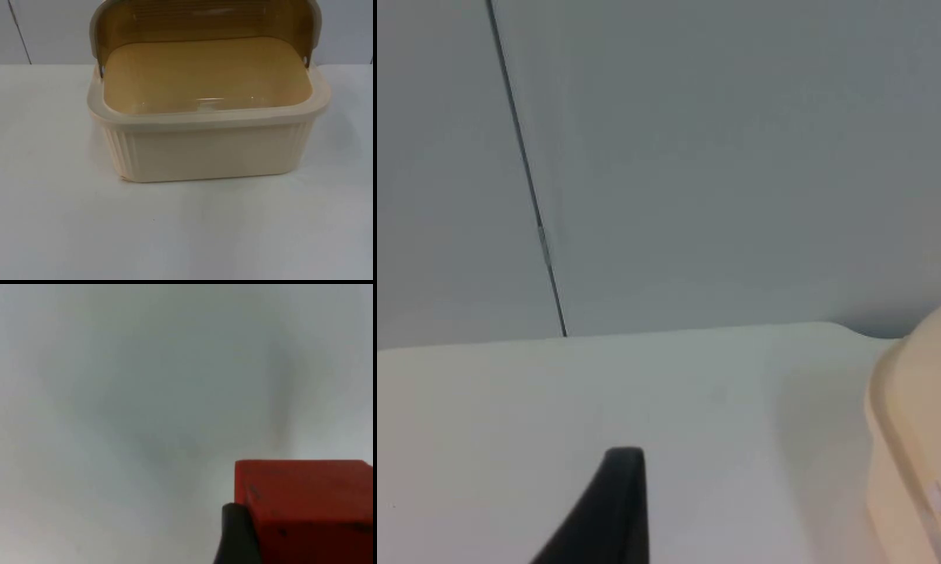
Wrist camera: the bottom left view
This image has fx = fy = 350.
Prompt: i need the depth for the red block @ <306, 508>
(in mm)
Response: 105

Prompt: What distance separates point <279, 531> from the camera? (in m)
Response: 0.098

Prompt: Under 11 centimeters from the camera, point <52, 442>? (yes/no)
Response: No

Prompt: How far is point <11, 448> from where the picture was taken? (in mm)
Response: 179

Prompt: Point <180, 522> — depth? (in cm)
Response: 19.1

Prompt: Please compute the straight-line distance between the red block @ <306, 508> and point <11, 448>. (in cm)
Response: 14.4

